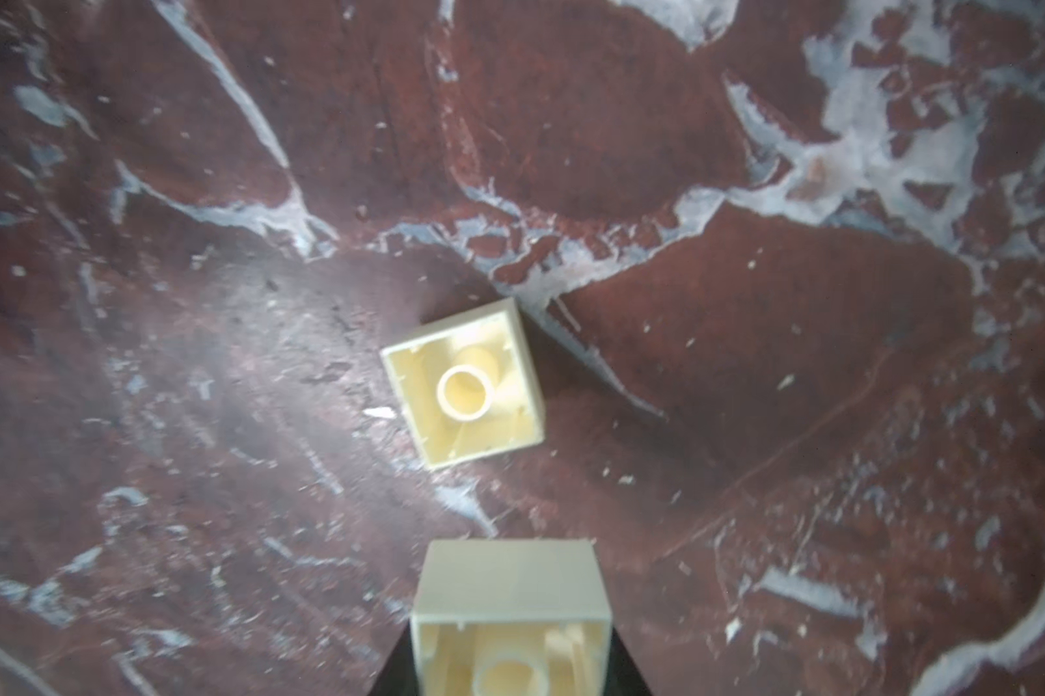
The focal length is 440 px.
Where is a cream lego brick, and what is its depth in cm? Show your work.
Position in the image: (511, 622)
Edges: (414, 657), (607, 657)
Size in the image = 607 - 414 = 193 px
True size ≈ 3.1 cm
Distance = focal length × true size / size in the image = 440 × 3.1 / 193 = 7.1 cm
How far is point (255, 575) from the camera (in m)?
0.16
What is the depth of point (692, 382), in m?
0.12
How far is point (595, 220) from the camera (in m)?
0.11
